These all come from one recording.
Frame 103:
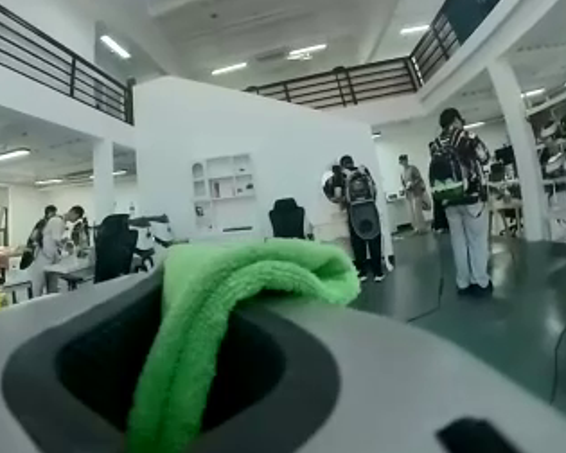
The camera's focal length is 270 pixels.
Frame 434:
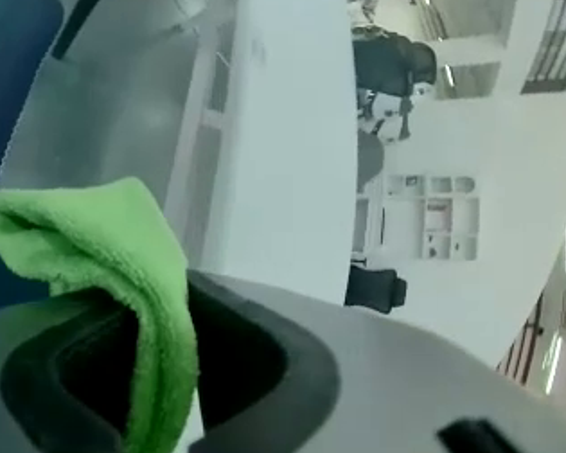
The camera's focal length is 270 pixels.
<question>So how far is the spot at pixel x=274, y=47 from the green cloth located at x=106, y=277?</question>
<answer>around 0.7 ft</answer>
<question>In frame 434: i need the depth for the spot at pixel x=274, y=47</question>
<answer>around 0.7 ft</answer>
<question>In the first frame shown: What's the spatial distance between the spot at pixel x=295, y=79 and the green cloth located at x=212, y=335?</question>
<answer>around 18.1 ft</answer>
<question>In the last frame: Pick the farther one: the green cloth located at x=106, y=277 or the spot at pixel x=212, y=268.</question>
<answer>the spot at pixel x=212, y=268</answer>
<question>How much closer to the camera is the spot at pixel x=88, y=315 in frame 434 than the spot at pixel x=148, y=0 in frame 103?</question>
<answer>11.0 ft</answer>
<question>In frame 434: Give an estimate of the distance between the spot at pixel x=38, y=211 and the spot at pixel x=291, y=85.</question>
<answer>around 0.8 ft</answer>
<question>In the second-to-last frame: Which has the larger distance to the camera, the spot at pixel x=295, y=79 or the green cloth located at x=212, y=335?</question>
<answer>the spot at pixel x=295, y=79</answer>
